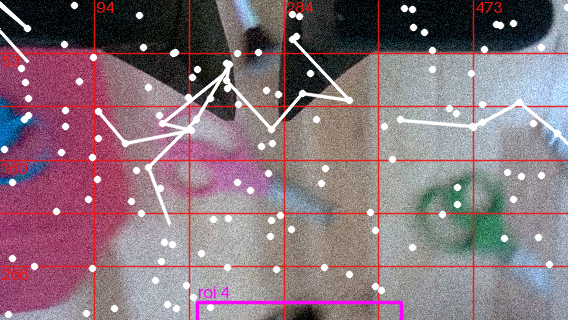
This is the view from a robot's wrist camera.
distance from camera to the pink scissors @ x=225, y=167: 180 mm.
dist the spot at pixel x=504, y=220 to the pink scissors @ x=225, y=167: 199 mm.
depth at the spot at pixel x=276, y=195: 184 mm.
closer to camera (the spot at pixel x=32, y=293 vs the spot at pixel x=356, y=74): The spot at pixel x=32, y=293.
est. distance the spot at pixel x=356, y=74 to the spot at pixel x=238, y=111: 78 mm.
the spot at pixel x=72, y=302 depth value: 198 mm.
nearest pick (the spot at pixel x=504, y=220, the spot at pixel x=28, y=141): The spot at pixel x=28, y=141.
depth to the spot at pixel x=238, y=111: 181 mm.
